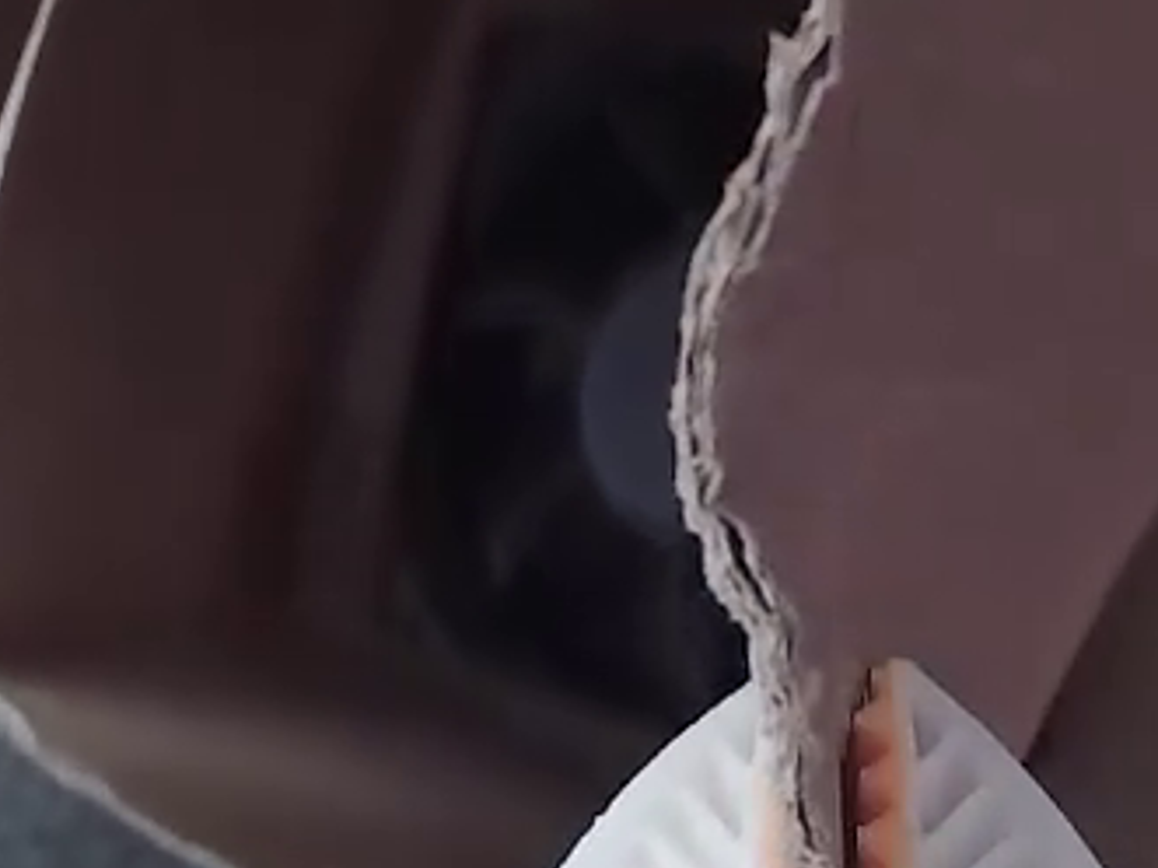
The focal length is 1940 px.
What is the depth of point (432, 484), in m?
0.283
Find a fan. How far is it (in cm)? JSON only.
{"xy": [558, 568], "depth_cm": 27.4}
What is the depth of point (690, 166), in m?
0.265
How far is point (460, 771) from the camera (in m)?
0.271
